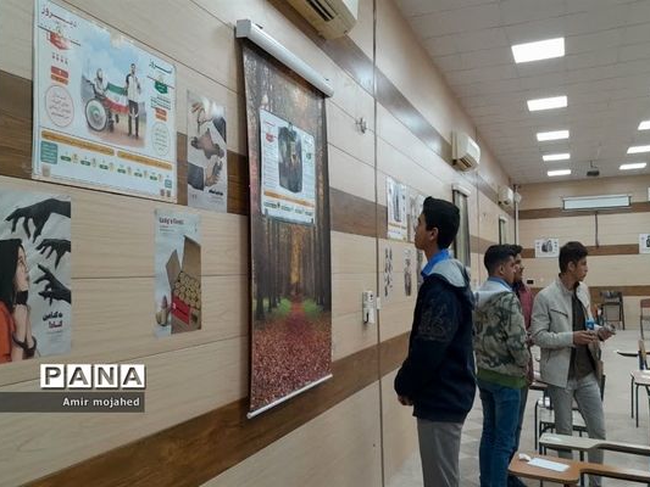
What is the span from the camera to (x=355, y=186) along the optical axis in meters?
3.05

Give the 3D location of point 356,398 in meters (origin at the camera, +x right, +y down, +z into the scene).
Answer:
(0.20, 0.96, 3.00)

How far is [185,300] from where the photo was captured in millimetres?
1603

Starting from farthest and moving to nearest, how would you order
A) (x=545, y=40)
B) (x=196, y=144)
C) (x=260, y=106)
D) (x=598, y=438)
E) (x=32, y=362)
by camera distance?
(x=545, y=40)
(x=598, y=438)
(x=260, y=106)
(x=196, y=144)
(x=32, y=362)

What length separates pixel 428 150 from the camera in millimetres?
4859

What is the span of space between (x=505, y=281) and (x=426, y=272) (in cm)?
99

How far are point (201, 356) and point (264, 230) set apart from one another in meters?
0.57

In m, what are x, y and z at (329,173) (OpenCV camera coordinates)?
(0.03, -0.39, 2.70)

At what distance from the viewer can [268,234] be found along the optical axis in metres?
2.02

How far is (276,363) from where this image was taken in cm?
204

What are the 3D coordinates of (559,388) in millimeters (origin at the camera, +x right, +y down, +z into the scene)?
(1463, 910, 3008)

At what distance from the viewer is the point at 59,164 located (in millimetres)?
1198

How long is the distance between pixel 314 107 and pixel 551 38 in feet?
11.1

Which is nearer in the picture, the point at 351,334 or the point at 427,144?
the point at 351,334

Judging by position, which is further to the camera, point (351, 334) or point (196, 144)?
point (351, 334)

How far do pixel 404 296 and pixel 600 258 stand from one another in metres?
10.6

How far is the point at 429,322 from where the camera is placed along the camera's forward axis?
210cm

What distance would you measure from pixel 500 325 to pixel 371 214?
109 centimetres

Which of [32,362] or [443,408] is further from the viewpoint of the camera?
[443,408]

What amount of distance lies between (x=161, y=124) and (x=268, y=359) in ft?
3.28

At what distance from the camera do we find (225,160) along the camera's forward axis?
183 cm

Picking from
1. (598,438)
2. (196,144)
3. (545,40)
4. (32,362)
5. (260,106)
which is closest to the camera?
(32,362)

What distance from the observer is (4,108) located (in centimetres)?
109
